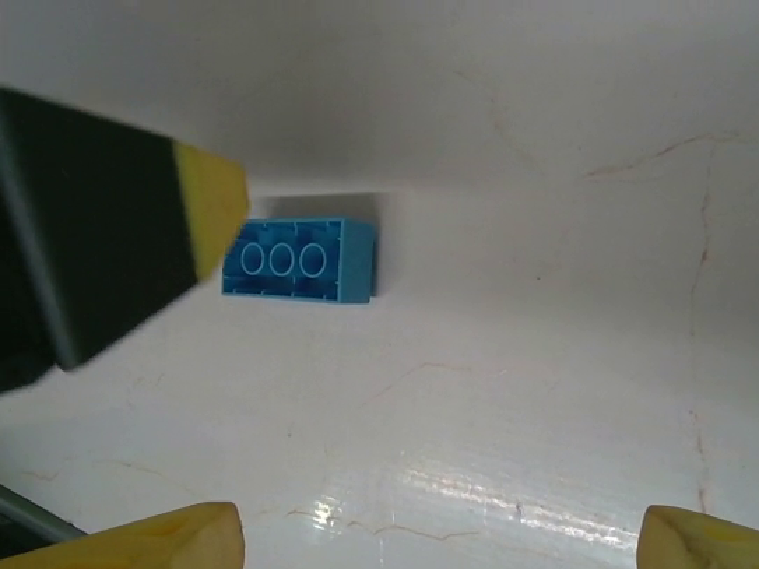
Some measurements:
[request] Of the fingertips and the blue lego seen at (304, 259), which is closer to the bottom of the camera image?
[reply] The fingertips are nearer the bottom of the camera image than the blue lego seen at (304, 259).
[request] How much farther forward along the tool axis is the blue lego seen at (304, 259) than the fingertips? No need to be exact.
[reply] 0.13 metres or so.
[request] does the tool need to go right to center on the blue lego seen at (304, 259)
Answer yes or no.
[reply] No.
